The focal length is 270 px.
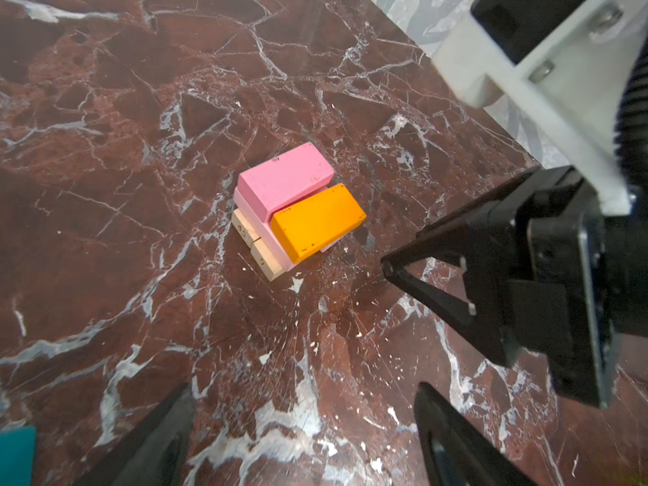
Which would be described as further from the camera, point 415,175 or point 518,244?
point 415,175

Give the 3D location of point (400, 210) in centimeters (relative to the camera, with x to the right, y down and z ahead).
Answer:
(7.1, -2.9, 26.4)

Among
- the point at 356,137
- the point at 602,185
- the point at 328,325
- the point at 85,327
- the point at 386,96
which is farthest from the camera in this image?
the point at 386,96

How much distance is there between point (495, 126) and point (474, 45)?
36.6 cm

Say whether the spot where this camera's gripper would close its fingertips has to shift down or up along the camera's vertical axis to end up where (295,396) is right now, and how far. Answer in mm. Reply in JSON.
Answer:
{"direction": "down", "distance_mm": 35}

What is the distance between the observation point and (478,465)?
0.064m

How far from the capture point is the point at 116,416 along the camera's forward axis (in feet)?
0.415

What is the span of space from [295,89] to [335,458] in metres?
0.296

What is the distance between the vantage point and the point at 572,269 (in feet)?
0.296

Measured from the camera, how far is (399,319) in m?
0.213

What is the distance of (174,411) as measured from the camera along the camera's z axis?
78 mm

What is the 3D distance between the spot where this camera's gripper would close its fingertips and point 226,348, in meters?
0.082

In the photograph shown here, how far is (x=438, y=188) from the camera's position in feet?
0.985

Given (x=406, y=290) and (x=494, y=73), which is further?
(x=406, y=290)

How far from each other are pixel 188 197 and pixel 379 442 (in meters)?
0.196

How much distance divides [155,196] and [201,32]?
0.191m

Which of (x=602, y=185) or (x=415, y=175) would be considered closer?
(x=602, y=185)

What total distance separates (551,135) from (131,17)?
13.21 inches

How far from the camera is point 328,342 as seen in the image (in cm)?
18.4

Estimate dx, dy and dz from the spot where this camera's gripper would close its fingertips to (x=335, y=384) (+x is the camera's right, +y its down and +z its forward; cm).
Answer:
(1.5, 3.3, 8.0)

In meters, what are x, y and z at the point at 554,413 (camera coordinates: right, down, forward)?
(0.182, 0.126, 0.231)

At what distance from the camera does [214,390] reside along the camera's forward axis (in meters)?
0.147

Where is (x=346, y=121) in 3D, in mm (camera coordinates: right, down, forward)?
(23, -120, 291)

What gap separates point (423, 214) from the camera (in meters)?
0.274

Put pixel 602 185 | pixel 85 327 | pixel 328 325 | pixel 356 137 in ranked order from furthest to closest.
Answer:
1. pixel 356 137
2. pixel 328 325
3. pixel 85 327
4. pixel 602 185

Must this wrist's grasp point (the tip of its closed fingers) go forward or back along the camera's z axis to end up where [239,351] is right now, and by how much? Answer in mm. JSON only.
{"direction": "forward", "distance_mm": 66}

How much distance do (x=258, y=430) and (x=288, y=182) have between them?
134mm
